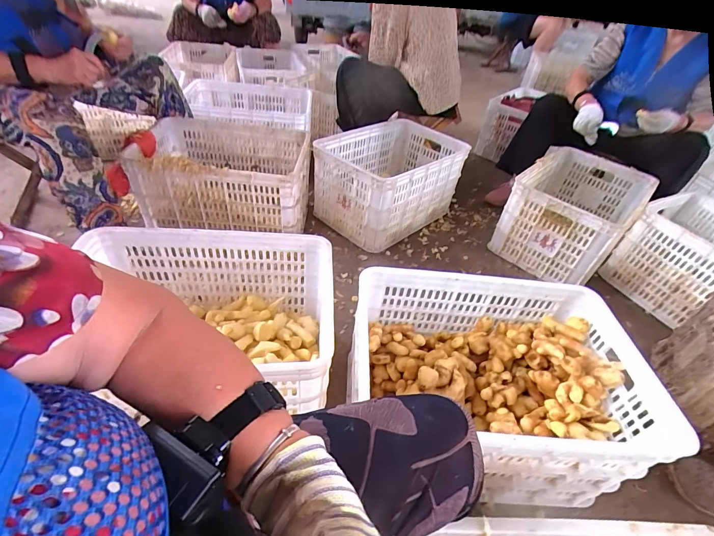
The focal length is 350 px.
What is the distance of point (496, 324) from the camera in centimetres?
84.5

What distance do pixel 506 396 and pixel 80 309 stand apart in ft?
2.458

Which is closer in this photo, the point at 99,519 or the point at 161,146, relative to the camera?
the point at 99,519

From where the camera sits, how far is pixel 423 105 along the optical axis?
1494mm

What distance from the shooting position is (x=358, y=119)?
1.704 metres

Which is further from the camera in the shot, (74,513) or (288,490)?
(288,490)

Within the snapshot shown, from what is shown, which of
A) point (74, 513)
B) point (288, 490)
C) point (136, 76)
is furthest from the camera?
point (136, 76)

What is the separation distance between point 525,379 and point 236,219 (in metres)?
0.906

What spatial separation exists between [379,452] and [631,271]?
124.4cm

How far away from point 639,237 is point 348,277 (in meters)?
0.948

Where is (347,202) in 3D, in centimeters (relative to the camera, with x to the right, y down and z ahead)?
(-3.4, -22.1, 119.6)

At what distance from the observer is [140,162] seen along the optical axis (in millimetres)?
1010

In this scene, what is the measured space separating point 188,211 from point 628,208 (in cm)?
157.3

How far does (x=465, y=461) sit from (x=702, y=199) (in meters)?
1.454

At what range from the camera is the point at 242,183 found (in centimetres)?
100.5

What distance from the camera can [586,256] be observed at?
3.632 ft

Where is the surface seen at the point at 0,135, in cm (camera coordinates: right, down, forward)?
(-84.8, -31.4, 84.1)

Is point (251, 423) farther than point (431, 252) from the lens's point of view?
No

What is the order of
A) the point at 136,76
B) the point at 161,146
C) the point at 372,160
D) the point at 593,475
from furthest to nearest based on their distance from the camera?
the point at 372,160 > the point at 161,146 > the point at 136,76 > the point at 593,475

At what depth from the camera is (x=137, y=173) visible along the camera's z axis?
101.7 cm

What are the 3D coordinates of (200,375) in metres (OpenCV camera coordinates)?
(-0.115, 0.079, 0.260)

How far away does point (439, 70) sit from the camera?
1.489 metres

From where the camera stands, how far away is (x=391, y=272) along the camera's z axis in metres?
0.756
